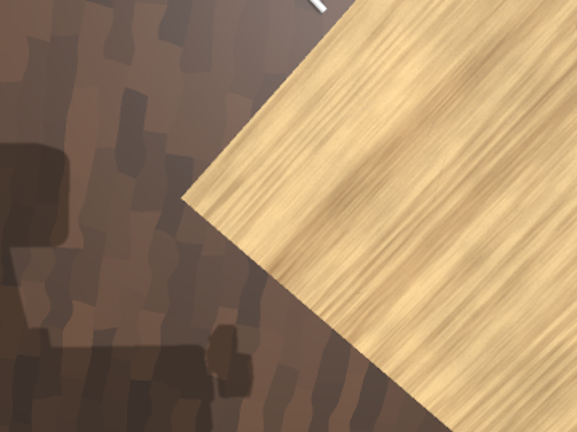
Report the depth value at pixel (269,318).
around 40.5 cm
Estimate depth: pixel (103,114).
around 38.1 cm
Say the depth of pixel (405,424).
around 42.0 cm
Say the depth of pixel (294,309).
around 40.4 cm
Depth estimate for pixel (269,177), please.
around 39.0 cm
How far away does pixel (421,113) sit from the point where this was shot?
around 38.7 cm
